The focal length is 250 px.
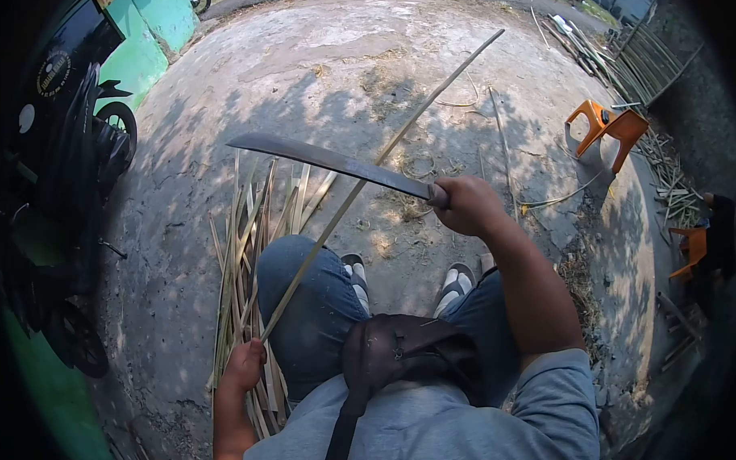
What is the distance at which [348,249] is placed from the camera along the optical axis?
79.4 centimetres

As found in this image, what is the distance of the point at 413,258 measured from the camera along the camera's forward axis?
788 mm

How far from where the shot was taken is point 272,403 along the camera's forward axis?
0.62 metres

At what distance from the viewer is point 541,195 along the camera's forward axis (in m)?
0.83

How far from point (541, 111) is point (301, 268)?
1.38m

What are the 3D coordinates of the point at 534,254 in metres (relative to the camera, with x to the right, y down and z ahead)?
(0.231, 0.034, 0.288)

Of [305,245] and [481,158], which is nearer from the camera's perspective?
[305,245]

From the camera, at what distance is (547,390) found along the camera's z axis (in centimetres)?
19.8

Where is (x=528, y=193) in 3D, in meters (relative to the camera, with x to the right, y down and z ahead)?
(0.640, -0.147, 0.835)

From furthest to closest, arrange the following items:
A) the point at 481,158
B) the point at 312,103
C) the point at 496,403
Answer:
1. the point at 312,103
2. the point at 481,158
3. the point at 496,403

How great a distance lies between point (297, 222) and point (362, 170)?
0.53 m

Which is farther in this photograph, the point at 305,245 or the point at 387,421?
the point at 305,245

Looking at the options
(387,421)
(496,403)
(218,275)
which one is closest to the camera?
(387,421)

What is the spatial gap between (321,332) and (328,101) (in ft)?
3.25

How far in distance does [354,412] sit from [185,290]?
0.83 meters

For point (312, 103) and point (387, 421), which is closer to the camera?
point (387, 421)

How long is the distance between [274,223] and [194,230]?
0.36m

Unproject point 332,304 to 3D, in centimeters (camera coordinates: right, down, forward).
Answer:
(-5.8, 11.9, 38.4)

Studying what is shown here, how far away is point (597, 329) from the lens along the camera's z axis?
65.6 cm

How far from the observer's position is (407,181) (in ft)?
1.13

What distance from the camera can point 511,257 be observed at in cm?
30.1

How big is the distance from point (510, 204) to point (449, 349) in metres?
0.72

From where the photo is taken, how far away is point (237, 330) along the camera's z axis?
0.66 meters
